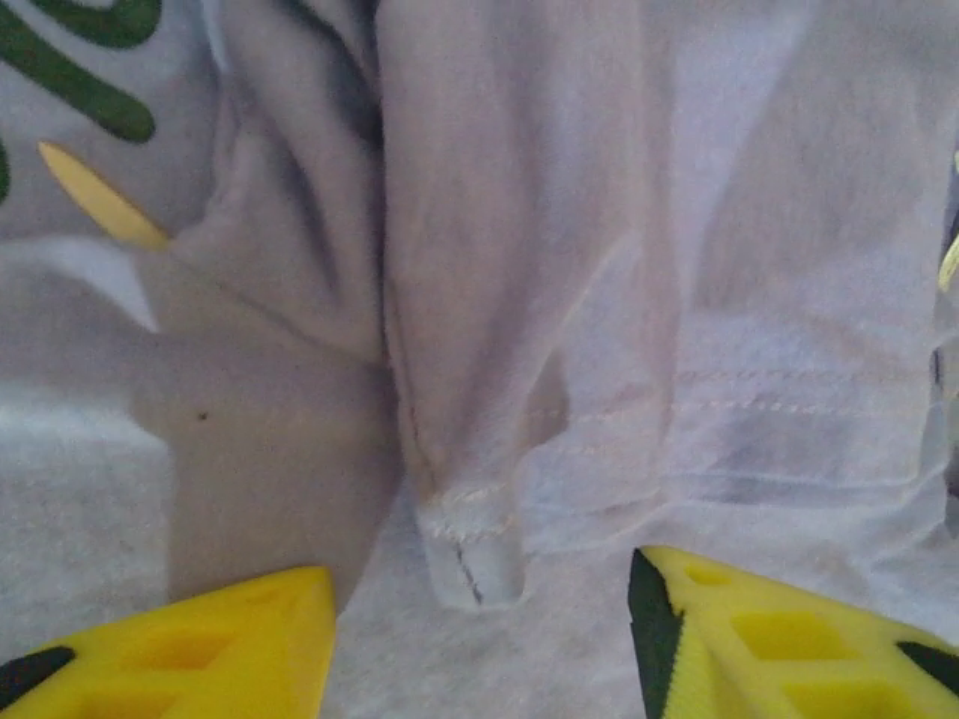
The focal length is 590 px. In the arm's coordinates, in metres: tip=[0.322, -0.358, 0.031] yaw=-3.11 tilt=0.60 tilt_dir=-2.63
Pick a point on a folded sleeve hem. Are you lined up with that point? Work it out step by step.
Folded sleeve hem: at (472, 547)
Where the gripper would land if lowered vertically: (476, 576)
Gap right in the image ≈ -0.001 m
Gap up in the image ≈ 0.006 m
Image right, in the arm's axes = (cos(yaw), sin(yaw)) = (cos(-3.11), sin(-3.11)) = (-1.000, -0.032)
Image up, in the arm's axes = (-sin(yaw), cos(yaw)) = (0.032, -1.000)
Move = gap right × image right + gap up × image up = -0.001 × (-1.000, -0.032) + 0.006 × (0.032, -1.000) = (0.001, -0.006) m
Goal = tip + move = (0.322, -0.358) + (0.001, -0.006) = (0.323, -0.364) m
Distance to move = √(0.001² + (-0.006)²) = 0.006 m
Lined up (within 0.02 m)? 0.006 < 0.02, so yes
